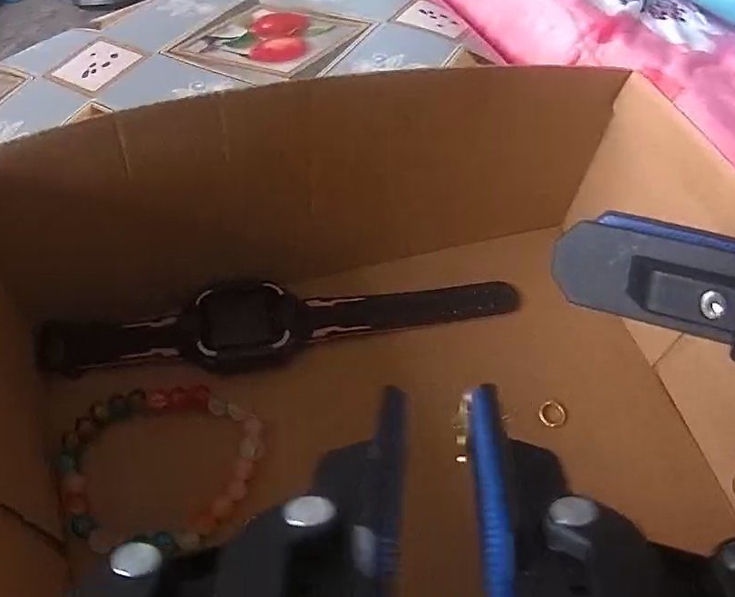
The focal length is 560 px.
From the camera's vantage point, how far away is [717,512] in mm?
215

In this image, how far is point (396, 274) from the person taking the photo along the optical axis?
28.1cm

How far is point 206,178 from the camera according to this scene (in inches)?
8.15

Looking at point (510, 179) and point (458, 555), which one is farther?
point (510, 179)

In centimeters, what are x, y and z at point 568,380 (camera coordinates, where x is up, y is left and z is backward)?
(-4.0, -9.6, -25.3)

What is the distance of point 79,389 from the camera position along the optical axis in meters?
0.225

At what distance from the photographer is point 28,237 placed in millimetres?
193

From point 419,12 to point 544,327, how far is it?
0.329m

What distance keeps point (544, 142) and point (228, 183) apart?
0.147 m

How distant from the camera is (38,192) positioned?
7.08 inches

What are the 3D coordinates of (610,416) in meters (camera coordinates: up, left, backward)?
(-0.057, -0.114, -0.243)

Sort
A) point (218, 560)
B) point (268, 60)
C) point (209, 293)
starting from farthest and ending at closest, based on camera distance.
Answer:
point (268, 60) → point (209, 293) → point (218, 560)

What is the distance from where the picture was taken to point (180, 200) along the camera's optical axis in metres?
0.210

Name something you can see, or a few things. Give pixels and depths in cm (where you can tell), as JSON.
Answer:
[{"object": "table", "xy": [267, 26], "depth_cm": 42.3}, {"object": "coloured bead bracelet", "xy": [159, 470]}, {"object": "small gold ring", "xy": [553, 413]}, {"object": "pink quilt", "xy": [702, 62], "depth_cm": 41.5}, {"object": "small gold earring", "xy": [462, 425]}, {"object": "open cardboard box", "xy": [285, 153], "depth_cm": 21.1}]

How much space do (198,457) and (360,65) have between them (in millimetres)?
305

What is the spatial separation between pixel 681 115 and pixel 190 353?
0.238 m

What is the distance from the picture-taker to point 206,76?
0.374 metres

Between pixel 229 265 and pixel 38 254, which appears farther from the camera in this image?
pixel 229 265
